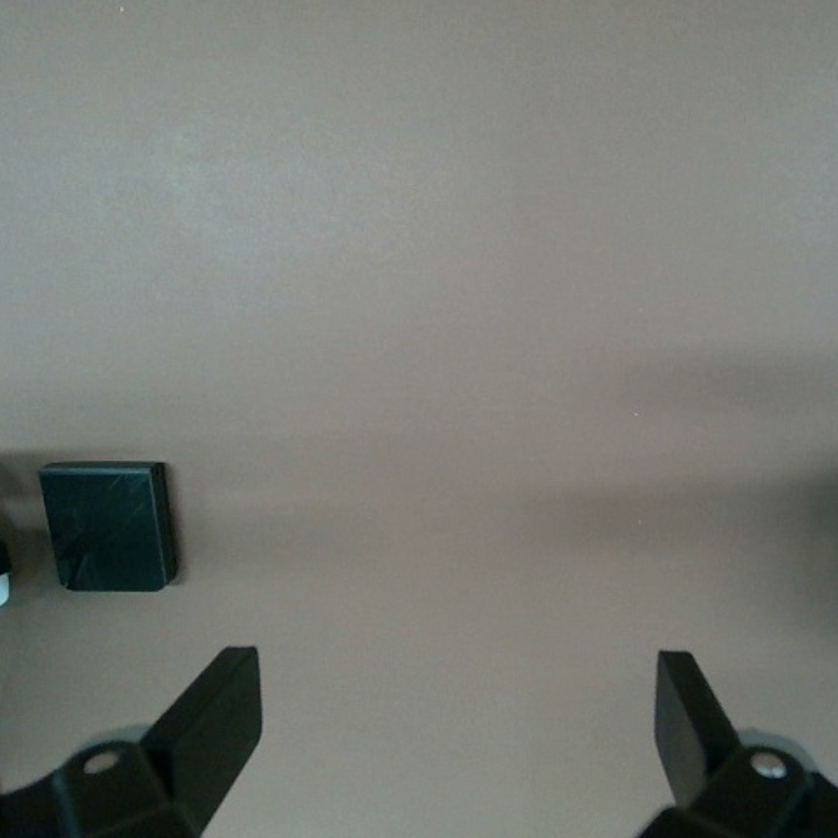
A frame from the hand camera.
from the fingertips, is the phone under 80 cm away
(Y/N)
Y
